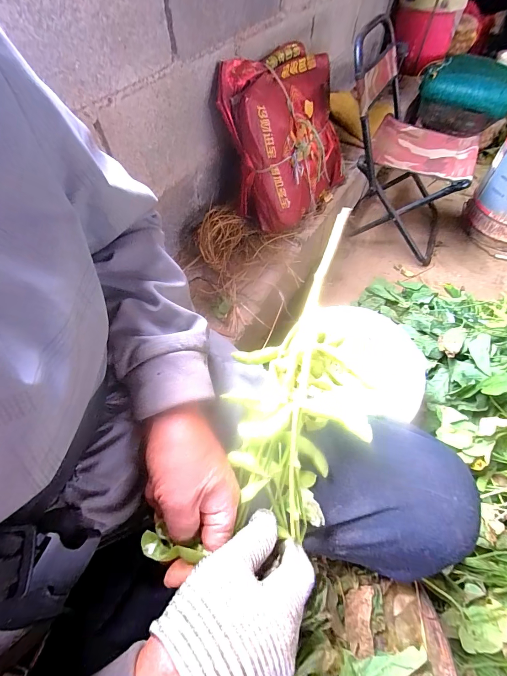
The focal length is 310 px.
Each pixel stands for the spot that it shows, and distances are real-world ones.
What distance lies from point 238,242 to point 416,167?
600mm

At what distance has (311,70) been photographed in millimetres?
786

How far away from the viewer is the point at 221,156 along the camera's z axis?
73.0 centimetres

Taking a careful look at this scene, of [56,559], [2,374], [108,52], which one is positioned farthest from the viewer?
[108,52]

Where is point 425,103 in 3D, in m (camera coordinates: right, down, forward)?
(0.801, -1.092, 1.367)

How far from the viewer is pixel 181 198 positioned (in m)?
0.73

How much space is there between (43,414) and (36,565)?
0.11 m

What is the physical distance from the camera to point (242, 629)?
20.1cm

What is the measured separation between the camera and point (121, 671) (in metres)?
0.19

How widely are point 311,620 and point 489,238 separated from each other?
4.321 ft

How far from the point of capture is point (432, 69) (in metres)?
1.33

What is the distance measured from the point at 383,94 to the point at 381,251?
96.8 cm

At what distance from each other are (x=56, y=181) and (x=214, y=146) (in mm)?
644

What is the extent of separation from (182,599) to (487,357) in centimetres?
63.3

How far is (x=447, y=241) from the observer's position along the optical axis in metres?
1.16

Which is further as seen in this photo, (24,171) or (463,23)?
(463,23)

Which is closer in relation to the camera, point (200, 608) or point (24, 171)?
point (24, 171)

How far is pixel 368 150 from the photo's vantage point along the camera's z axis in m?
0.85

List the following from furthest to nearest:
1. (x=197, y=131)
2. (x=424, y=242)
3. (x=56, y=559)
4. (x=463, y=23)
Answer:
(x=463, y=23)
(x=424, y=242)
(x=197, y=131)
(x=56, y=559)

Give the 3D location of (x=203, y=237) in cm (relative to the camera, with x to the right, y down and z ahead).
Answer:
(-12.1, -24.5, 73.7)

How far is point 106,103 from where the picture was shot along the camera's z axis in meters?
0.48

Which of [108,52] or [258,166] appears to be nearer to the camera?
[108,52]

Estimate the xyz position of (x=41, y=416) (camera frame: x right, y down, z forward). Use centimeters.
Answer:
(-10.3, 3.7, 15.5)
